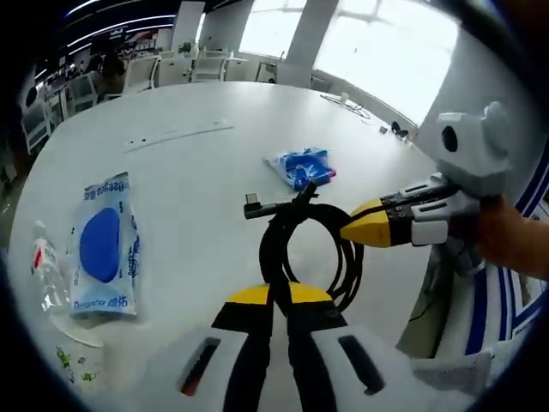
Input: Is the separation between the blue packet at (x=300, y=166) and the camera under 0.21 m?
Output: no
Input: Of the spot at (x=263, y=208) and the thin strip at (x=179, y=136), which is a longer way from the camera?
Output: Probably the thin strip at (x=179, y=136).
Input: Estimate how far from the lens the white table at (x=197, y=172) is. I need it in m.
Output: The white table at (x=197, y=172) sits about 0.287 m away.
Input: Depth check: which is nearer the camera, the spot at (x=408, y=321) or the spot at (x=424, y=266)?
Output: The spot at (x=408, y=321) sits closer.
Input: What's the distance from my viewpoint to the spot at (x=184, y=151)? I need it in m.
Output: Estimated at 0.315 m.
